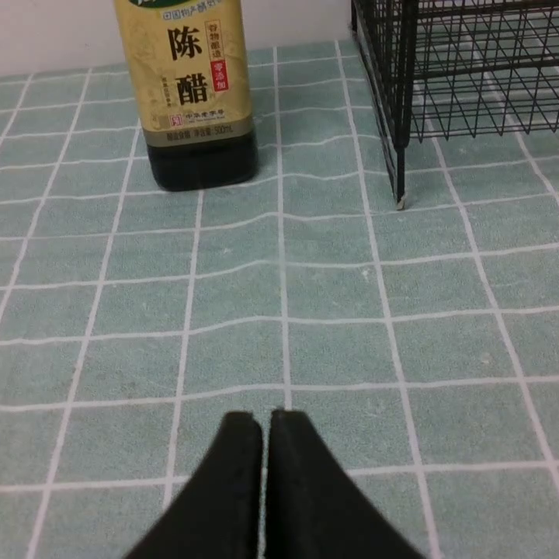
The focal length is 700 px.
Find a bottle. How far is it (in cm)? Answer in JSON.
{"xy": [182, 33], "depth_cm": 34.1}
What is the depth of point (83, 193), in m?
0.417
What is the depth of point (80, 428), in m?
0.280
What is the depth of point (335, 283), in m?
0.333
